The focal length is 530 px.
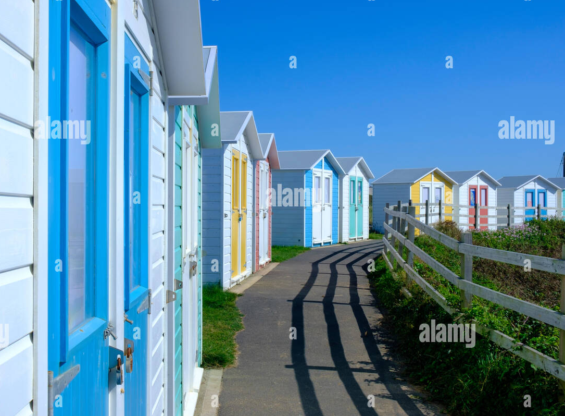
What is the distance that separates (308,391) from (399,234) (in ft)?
20.3

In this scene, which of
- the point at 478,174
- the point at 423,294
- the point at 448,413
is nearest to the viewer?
the point at 448,413

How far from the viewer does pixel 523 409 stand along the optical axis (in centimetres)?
442

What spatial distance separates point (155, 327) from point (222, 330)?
15.7ft

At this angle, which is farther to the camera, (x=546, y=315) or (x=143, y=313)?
(x=546, y=315)

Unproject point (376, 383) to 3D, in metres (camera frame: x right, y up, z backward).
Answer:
(1.06, -1.99, -5.99)

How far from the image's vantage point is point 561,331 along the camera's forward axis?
167 inches

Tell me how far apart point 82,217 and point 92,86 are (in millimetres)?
592

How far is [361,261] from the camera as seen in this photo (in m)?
17.5

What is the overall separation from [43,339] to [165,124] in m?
2.57

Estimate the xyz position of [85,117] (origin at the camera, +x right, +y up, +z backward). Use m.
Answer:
(-0.83, 0.38, -2.29)

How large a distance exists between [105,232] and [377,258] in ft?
50.3

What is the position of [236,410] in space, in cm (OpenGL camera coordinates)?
(-46, -204, -536)

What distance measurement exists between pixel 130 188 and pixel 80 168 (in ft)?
2.39

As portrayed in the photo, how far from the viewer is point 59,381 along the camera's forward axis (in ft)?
5.89

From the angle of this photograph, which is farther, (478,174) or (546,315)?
(478,174)

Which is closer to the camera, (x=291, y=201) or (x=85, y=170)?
(x=85, y=170)

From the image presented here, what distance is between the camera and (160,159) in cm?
380

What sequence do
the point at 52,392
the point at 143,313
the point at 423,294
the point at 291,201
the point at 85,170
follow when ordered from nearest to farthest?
1. the point at 52,392
2. the point at 85,170
3. the point at 143,313
4. the point at 423,294
5. the point at 291,201

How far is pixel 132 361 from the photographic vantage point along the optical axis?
2918 mm

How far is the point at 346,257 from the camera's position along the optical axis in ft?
61.3

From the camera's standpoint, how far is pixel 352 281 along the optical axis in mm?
13156

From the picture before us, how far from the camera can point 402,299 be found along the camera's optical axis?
919 cm
